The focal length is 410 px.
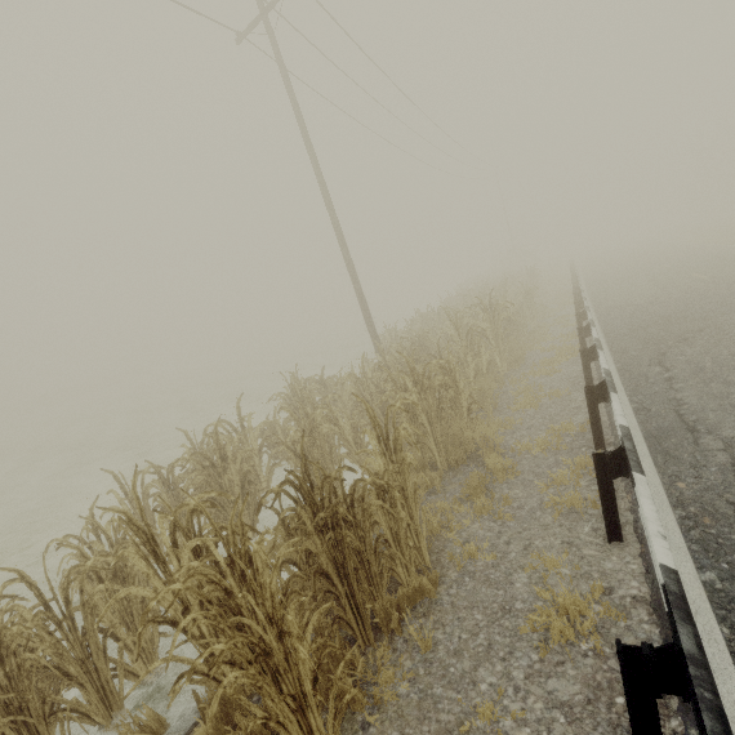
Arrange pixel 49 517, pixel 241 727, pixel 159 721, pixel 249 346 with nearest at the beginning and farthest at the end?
pixel 241 727
pixel 159 721
pixel 49 517
pixel 249 346

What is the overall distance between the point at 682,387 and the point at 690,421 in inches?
49.7

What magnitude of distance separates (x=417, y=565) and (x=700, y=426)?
3899mm

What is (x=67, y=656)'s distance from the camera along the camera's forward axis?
3502 mm

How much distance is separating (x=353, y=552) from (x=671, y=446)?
3.96 meters

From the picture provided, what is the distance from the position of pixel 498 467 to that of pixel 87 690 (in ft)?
15.2

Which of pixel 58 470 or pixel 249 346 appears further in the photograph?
pixel 249 346

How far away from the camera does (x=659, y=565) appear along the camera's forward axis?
2186 mm

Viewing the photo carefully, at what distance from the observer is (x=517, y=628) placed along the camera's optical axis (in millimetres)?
3152

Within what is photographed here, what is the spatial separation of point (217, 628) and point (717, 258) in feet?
75.8

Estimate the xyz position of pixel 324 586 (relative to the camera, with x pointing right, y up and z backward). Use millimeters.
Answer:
(-402, -2072, -3876)

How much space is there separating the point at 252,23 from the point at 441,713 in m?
17.4

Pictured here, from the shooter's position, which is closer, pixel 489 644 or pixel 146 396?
pixel 489 644

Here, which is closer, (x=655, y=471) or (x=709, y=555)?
(x=709, y=555)

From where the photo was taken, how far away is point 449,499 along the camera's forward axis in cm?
534

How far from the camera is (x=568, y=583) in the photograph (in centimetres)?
348

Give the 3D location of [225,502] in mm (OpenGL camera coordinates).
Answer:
(-2085, -1994, -6104)

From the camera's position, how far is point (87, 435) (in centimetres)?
2464

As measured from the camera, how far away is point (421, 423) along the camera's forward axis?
20.7 feet

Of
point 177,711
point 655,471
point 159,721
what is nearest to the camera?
point 159,721

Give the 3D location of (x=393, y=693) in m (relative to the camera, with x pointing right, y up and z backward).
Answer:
(0.20, -2.40, -2.99)

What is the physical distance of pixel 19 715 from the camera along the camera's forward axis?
10.7 ft
